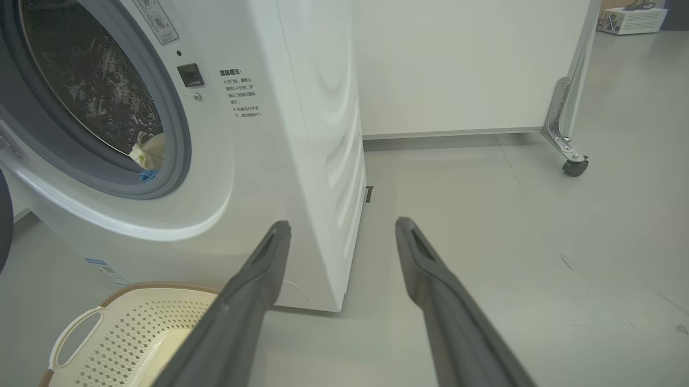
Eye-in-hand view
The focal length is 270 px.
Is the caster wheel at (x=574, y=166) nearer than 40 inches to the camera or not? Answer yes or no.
yes
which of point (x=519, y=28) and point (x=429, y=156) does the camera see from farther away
point (x=429, y=156)
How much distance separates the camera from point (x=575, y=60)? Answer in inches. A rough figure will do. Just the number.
29
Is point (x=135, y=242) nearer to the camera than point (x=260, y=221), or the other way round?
point (x=260, y=221)
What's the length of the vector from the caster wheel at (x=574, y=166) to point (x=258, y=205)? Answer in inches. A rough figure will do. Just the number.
34
